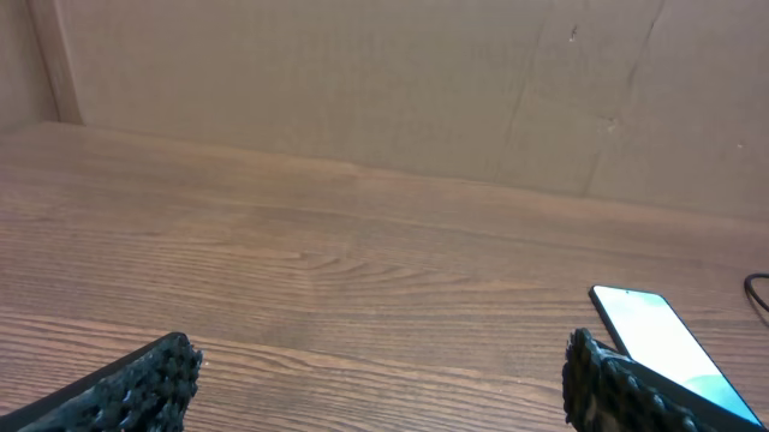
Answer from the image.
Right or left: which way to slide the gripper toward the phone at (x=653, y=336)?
Right, I think.

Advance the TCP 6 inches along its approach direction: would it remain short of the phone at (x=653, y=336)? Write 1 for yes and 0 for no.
1

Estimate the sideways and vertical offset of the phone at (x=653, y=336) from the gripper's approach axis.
Move 9.3 inches to the right and 6.8 inches down.

